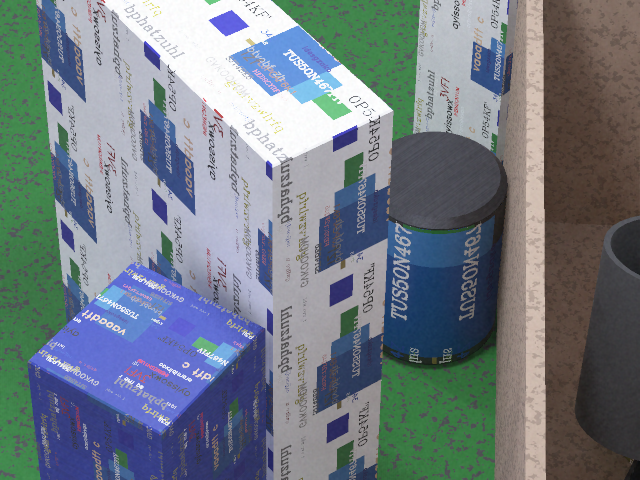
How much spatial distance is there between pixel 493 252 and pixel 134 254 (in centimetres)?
20.7

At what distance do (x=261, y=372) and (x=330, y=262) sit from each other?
62 millimetres

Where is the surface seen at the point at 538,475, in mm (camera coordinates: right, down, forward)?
(86, 93, 908)

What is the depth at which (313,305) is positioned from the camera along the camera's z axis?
1.008m

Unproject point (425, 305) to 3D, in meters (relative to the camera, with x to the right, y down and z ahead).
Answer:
(0.055, 0.034, 1.210)

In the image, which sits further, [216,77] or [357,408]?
[357,408]

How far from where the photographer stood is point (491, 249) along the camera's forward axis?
3.938 feet

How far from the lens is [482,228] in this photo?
1181mm

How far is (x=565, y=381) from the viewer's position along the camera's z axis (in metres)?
1.236

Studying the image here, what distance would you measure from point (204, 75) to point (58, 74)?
0.449ft

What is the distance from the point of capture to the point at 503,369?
115.6 centimetres

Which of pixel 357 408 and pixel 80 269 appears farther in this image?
pixel 80 269

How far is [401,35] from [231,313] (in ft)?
1.555

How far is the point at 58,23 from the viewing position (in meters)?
1.061

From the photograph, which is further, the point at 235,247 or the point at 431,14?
the point at 431,14

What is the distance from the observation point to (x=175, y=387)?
0.978 metres

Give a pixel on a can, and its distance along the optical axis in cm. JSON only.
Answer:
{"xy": [442, 247], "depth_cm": 117.9}

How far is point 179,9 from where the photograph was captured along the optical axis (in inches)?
39.54
